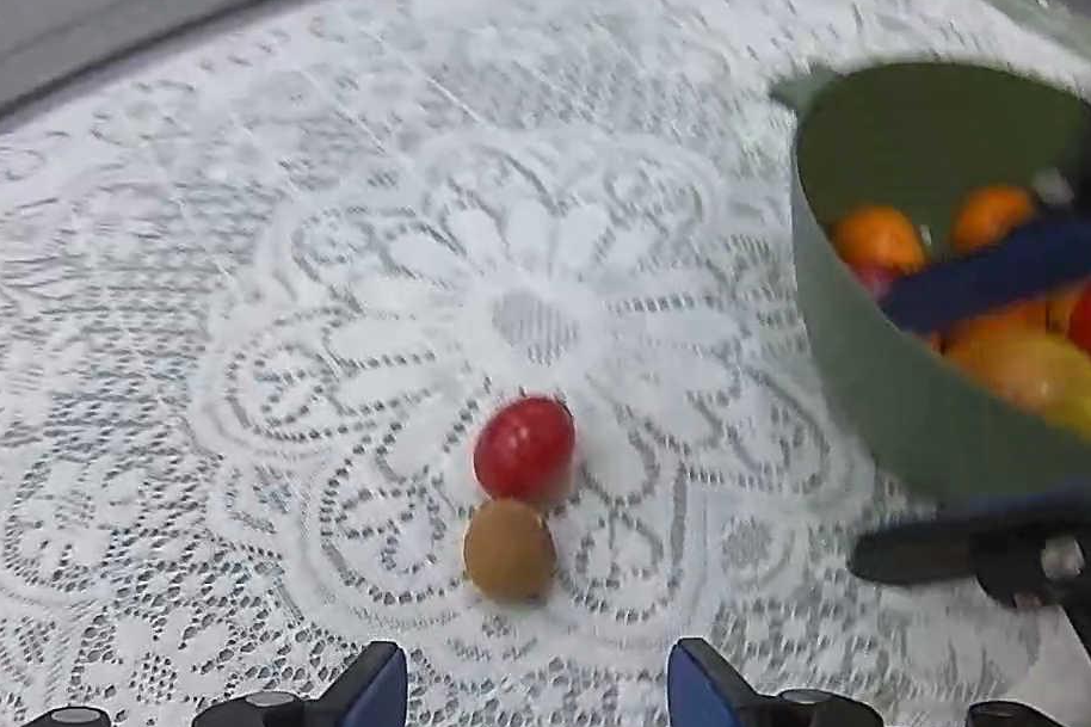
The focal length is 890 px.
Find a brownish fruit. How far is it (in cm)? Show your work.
Pixel: (506, 543)
Edge pixels: (509, 499), (509, 602)
Span in the image = 602 - 499 = 103 px
Real span ≈ 3.0 cm
Depth = focal length × real span / span in the image = 890 × 3.0 / 103 = 25.9 cm
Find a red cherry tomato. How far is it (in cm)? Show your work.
Pixel: (526, 445)
Edge pixels: (518, 499), (531, 397)
Span in the image = √((531 - 518)² + (499 - 397)²) = 103 px
Real span ≈ 3.1 cm
Depth = focal length × real span / span in the image = 890 × 3.1 / 103 = 26.8 cm
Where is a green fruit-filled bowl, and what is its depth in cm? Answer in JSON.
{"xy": [911, 133], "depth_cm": 31.7}
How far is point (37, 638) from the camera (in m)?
0.250
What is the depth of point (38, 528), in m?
0.275
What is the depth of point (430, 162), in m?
0.385
